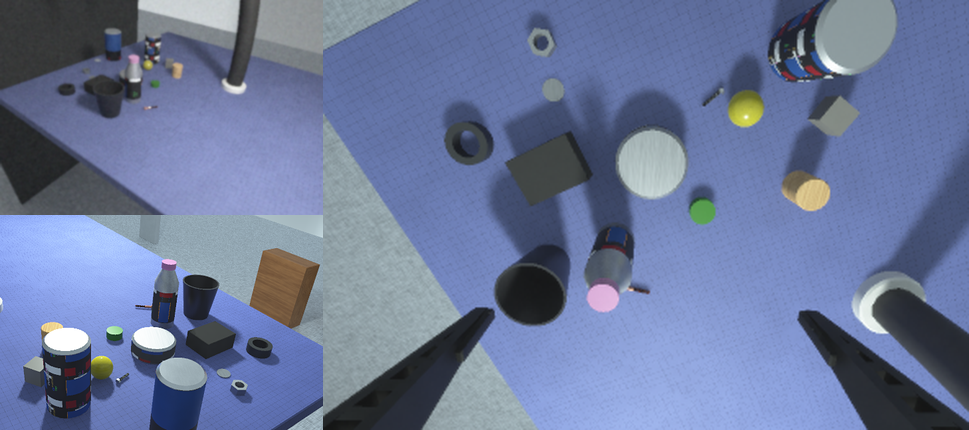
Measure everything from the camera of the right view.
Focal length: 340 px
How far from the camera would you say the cap at (701, 210) is? I need it in cm.
Relative to the camera, the cap at (701, 210) sits at a depth of 43.4 cm.
What side-to-side motion aligns the claw with the bottle? I need it in cm.
The horizontal offset in the image from the tool tip to the bottle is 3.7 cm to the left.
which way to nudge the arm for the cap at (701, 210), left or right
With the gripper as reference, the cap at (701, 210) sits to the right.
Is the cup on the left or right of the gripper as seen in the photo?
Relative to the end effector, the cup falls on the left.
